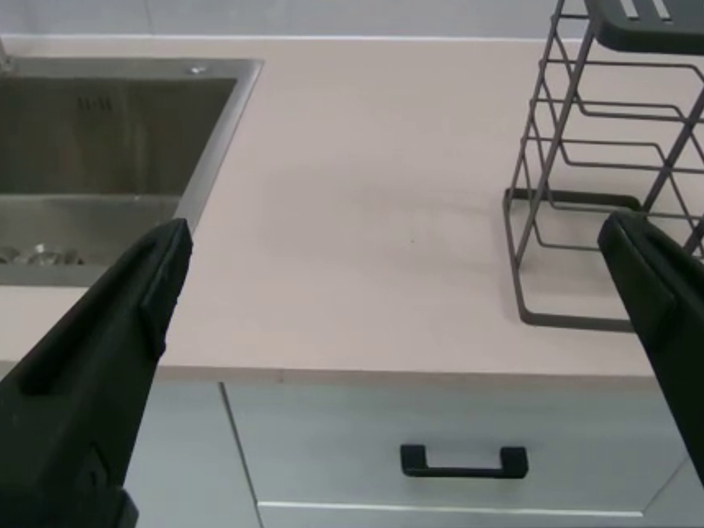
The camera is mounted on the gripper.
- Find out if the point at (419, 118) is farther than 38 inches from the camera
- no
- How far off is the point at (291, 436) from whoever took this picture?
- ~17.0 inches
- Where along the depth axis is the point at (220, 104), counting from the camera?
- ~27.0 inches
- Determine the distance from the point at (419, 118) to the point at (319, 138).
- ~4.6 inches
